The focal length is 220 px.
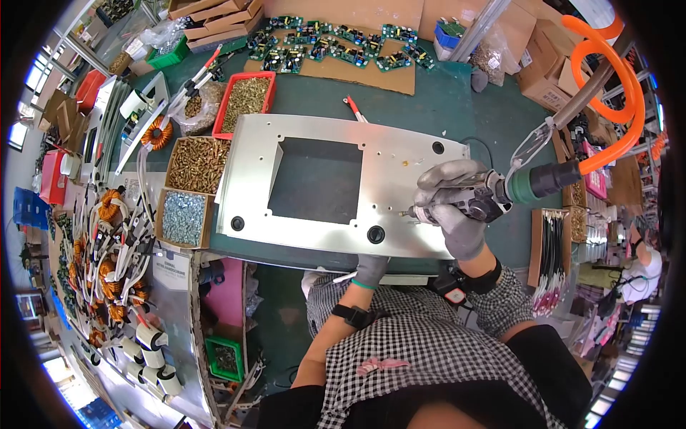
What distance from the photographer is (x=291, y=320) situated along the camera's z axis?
1276 millimetres

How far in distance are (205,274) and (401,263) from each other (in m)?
0.701

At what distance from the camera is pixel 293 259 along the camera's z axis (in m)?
0.477

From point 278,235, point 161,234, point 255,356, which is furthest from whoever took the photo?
point 255,356

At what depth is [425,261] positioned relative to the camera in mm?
513

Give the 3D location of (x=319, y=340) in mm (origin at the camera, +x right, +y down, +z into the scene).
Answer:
(-35, 237, 336)

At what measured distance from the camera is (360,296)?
0.355 m

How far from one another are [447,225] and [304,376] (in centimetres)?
30.5

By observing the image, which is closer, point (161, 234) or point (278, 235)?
point (278, 235)

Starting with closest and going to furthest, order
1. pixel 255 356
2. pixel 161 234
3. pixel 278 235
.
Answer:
pixel 278 235 → pixel 161 234 → pixel 255 356

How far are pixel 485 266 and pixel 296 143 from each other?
1.534 feet

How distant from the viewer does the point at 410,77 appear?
552mm

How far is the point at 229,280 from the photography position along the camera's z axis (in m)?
0.859

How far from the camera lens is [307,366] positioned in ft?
0.953

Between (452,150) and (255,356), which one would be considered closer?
(452,150)

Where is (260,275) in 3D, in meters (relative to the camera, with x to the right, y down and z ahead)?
(-0.448, 0.394, 1.142)

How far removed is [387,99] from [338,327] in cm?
56.2

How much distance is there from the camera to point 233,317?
84.1 cm

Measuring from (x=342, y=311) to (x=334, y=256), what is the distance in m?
0.158

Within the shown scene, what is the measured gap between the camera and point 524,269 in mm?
519

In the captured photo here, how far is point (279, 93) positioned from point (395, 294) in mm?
595

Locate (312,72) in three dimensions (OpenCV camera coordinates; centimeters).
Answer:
(-7.7, -38.0, 54.3)
